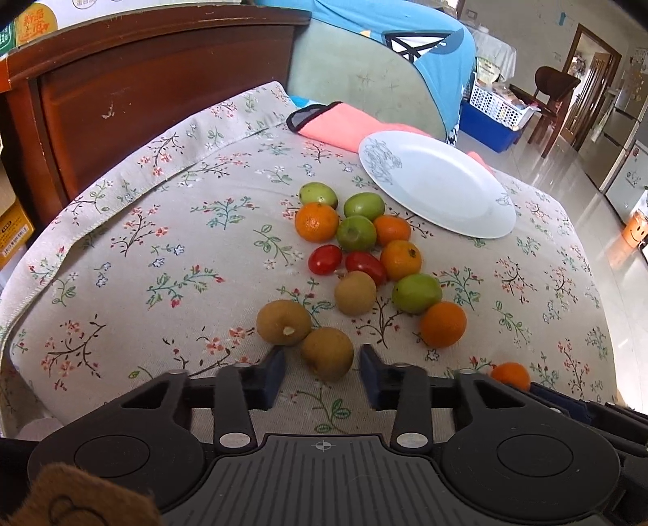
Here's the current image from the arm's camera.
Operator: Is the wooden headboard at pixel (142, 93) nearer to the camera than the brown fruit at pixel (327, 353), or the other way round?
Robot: The brown fruit
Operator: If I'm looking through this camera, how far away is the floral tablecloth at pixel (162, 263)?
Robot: 19.9 centimetres
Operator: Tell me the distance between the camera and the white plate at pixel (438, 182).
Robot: 33.0 centimetres
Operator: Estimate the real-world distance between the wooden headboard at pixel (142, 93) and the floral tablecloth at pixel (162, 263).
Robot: 19.2 centimetres
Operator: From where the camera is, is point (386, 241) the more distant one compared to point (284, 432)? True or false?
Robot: True
